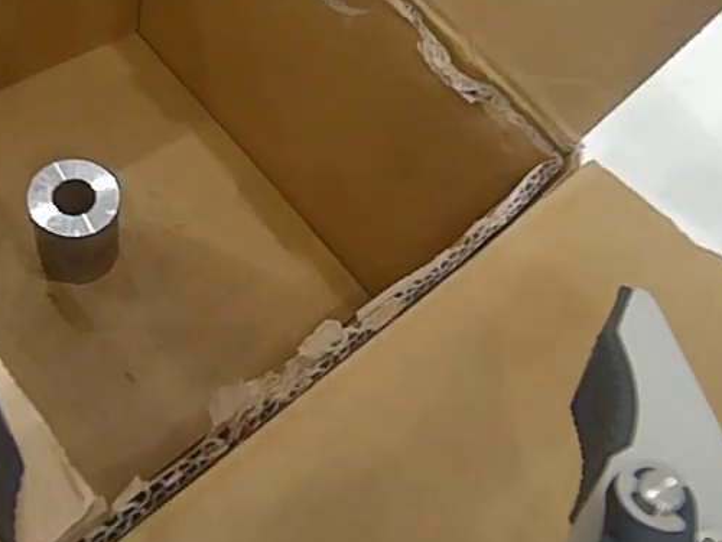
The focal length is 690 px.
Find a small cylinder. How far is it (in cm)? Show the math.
Pixel: (72, 198)
Endpoints: (70, 282), (75, 159)
Apparent span = sqrt((75 - 70)^2 + (282 - 159)^2) = 123 px
Physical span ≈ 5.6 cm
Depth = focal length * physical span / apparent span = 690 * 5.6 / 123 = 31.4 cm
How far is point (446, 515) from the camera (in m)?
0.154
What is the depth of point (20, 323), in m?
0.314
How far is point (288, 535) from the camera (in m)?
0.148
